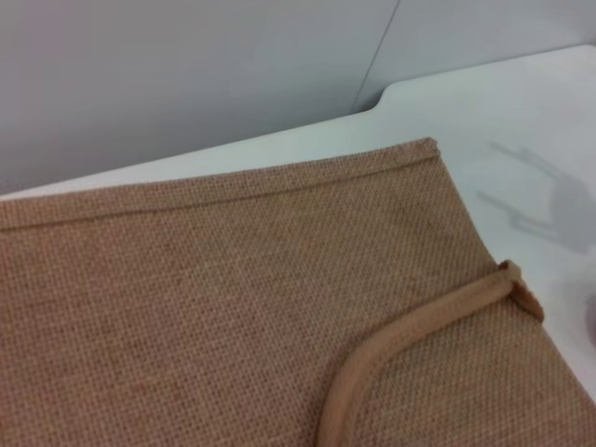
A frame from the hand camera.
If you measured straight from the burlap @ (232,297) to point (489,149) with a ruler, what would you get? (Unit: cm) A rough figure will do. Just the number.
Answer: 25
Range to the burlap @ (232,297)? (Unit: cm) A rough figure will do. Just the number.
Answer: 20
What's the as-the-crow-flies distance from point (93,107) to the handle @ (411,331)? (Unit: cm) A rough figure will do. Just the number.
Answer: 19
Estimate depth: the handle @ (411,331). (Unit: cm) A rough figure will do. Just the number.
Answer: 21
What is the distance between the camera and point (254,269)? (Unit: cm) A rough figure will do. Just the number.
Answer: 21
Given 13 centimeters, is point (588,258) nearer the camera than that? Answer yes or no.
Answer: no
How much more depth does point (551,132) have than point (409,308)? (Unit: cm) A rough figure will do. Just the number.
Answer: 20
How far is point (93,107) from where the picture was taken? (Unit: cm) A rough figure will do. Just the number.
Answer: 29
